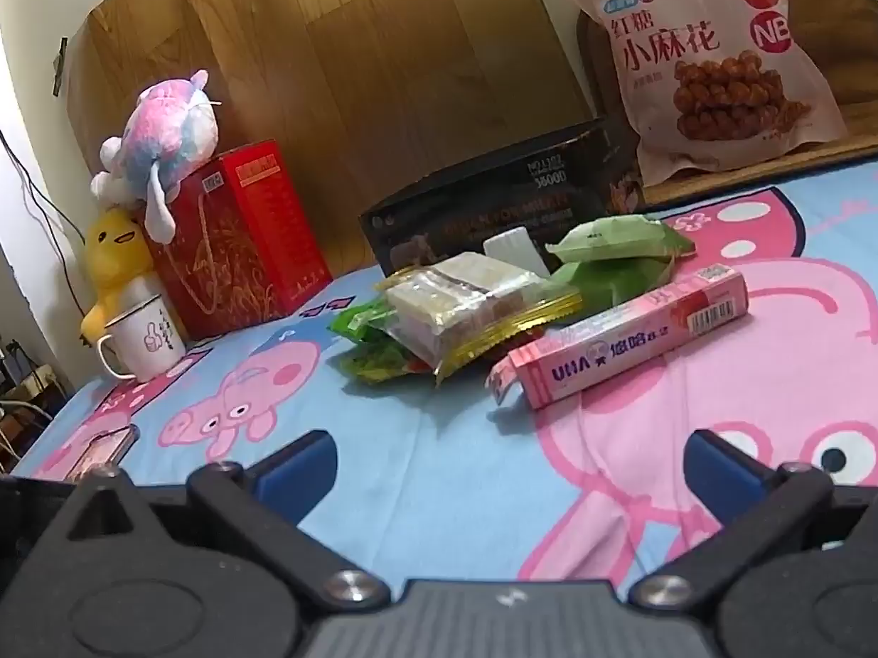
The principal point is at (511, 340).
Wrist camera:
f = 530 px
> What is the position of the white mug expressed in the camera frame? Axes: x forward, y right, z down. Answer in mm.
(521, -431, 39)
